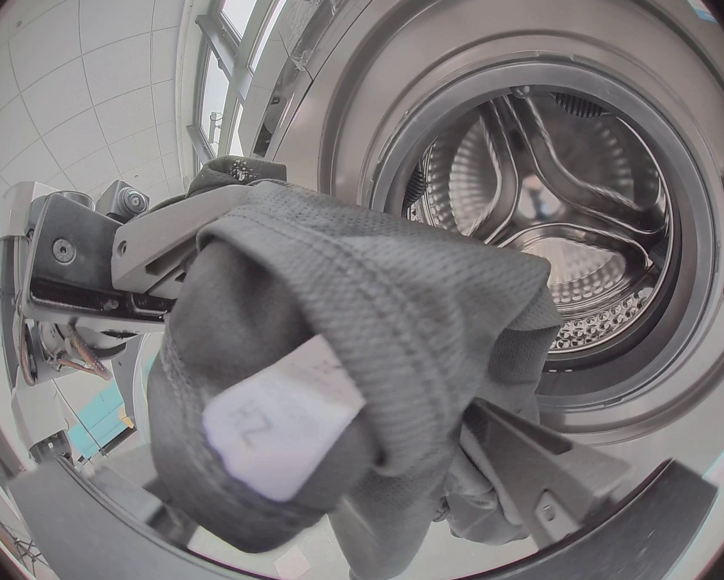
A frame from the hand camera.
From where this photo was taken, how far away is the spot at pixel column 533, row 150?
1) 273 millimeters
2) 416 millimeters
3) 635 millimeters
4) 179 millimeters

1

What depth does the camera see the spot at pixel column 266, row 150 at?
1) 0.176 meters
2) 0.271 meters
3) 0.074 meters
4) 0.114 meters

2

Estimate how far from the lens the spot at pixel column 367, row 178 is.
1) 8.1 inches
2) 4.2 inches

1

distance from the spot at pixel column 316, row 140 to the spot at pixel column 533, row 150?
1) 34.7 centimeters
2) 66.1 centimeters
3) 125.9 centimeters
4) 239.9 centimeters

1

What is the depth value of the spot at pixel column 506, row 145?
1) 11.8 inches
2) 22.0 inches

1

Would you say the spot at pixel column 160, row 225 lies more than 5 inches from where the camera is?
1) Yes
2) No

2

